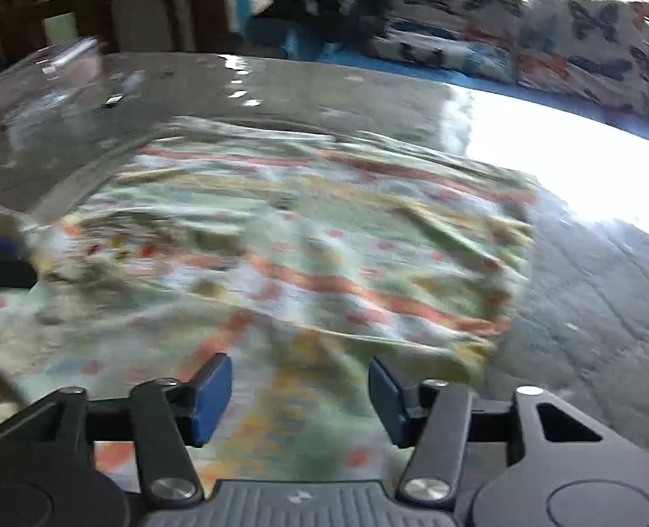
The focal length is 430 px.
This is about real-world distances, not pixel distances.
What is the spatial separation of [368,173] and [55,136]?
374 mm

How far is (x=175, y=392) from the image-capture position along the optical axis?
9.7 cm

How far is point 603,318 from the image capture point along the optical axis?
0.705 feet

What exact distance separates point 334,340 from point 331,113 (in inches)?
11.25

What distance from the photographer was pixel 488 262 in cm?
23.7

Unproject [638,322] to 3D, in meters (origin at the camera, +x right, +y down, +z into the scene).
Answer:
(0.192, 0.036, 0.210)

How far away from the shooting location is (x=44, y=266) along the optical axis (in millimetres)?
253

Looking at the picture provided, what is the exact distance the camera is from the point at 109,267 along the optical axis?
0.26 meters

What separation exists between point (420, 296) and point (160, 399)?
6.50 inches

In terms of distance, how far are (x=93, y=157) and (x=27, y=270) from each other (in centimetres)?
22.0

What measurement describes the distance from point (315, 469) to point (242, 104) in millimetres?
392

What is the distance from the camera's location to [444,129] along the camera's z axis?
383mm

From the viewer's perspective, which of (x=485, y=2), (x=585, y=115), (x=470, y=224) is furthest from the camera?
(x=485, y=2)

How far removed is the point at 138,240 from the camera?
274 millimetres

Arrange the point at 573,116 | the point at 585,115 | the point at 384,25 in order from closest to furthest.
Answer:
1. the point at 573,116
2. the point at 585,115
3. the point at 384,25

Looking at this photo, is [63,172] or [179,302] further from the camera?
[63,172]

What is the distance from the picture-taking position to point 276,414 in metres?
0.17

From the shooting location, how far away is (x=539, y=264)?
9.79 inches

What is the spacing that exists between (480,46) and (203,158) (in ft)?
4.98

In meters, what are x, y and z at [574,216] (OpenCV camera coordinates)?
(0.188, -0.034, 0.284)

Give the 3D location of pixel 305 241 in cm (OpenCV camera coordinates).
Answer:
(-1.2, -1.4, 27.0)

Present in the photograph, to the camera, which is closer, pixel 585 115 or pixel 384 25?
pixel 585 115

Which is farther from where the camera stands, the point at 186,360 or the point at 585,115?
the point at 585,115
